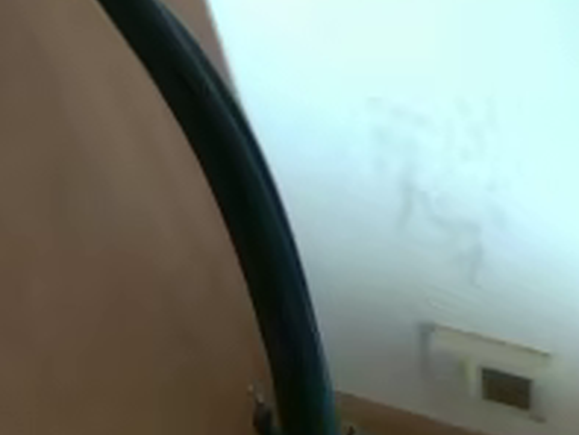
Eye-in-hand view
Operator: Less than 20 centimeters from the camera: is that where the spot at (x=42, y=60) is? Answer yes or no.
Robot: No.
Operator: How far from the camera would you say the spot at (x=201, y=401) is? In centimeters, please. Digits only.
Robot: 82.2
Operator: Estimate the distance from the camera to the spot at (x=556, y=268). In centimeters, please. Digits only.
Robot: 78.5
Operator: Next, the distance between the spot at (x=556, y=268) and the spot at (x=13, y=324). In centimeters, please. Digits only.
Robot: 44.2
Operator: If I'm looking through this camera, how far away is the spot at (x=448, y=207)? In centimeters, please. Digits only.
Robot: 77.1
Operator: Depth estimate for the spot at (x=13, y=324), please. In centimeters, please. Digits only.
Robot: 55.7
